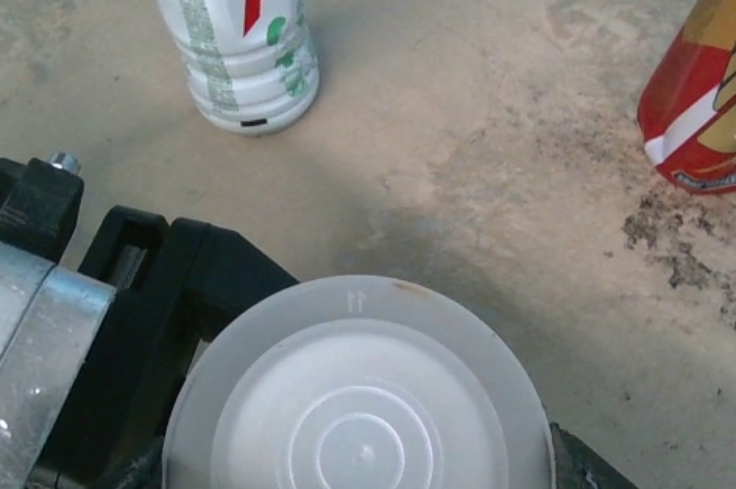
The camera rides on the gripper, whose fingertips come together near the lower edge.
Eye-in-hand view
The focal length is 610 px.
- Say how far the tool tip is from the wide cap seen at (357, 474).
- 0.8 centimetres
